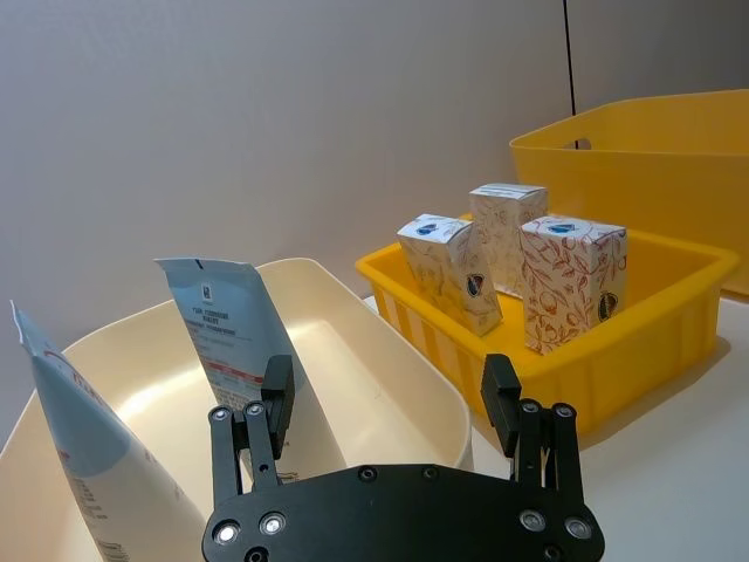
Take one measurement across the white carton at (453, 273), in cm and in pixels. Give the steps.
Actual size ~ 6.2 cm
Opposite edges: (419, 287), (485, 261)
Apparent size = sqrt((485 - 419)**2 + (287 - 261)**2) = 71 px
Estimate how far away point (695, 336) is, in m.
0.293
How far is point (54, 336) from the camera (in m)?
0.421
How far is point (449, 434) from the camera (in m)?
0.250
